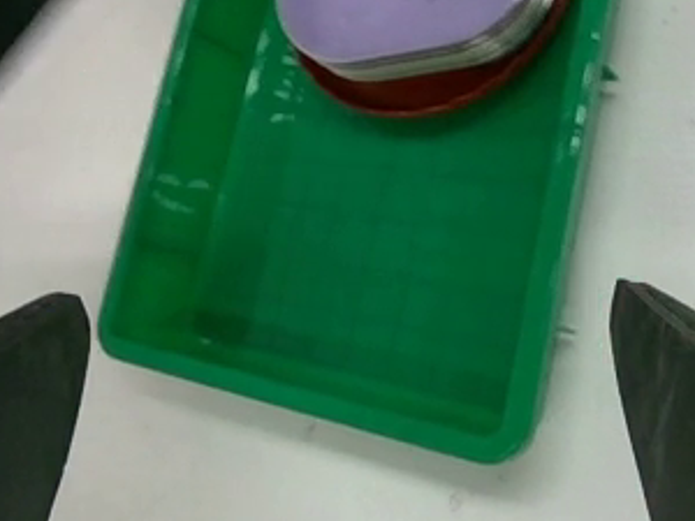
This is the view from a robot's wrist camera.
The distance between the lens and point (457, 221) is 47 cm.
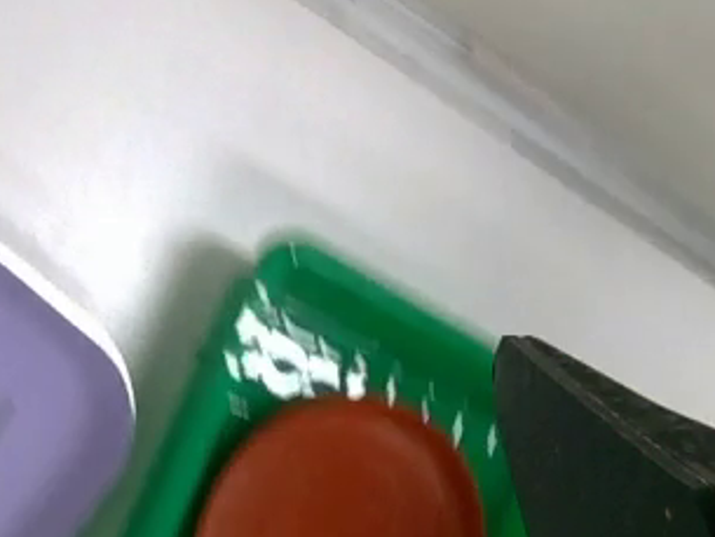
The distance between the lens and point (64, 3) is 41 cm.
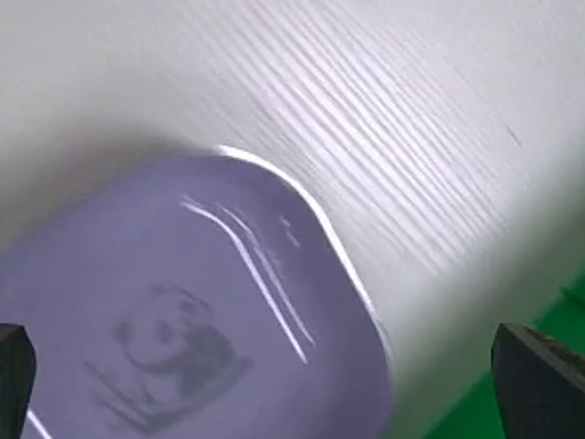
The distance between the lens and point (404, 214) is 31 cm.
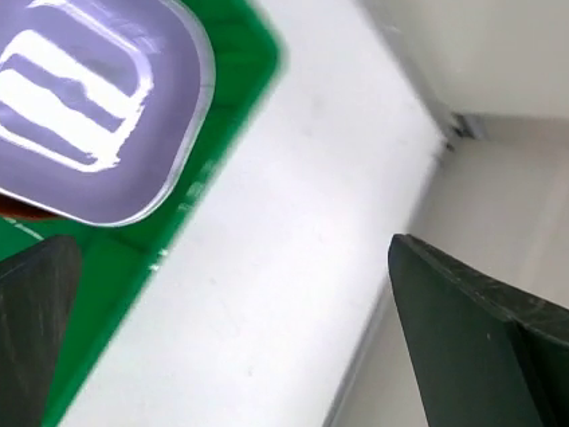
The distance between the lens and point (133, 289) is 34 cm.
